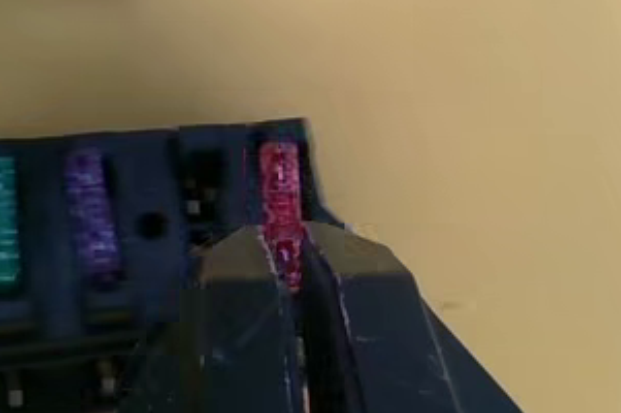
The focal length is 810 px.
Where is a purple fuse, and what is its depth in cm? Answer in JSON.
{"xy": [85, 180], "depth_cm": 13.0}
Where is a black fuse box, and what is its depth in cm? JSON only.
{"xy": [40, 343], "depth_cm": 12.3}
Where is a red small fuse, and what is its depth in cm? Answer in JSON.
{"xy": [283, 178], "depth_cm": 11.5}
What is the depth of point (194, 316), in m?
0.072
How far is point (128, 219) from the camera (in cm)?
13.2
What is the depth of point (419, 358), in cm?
6.9
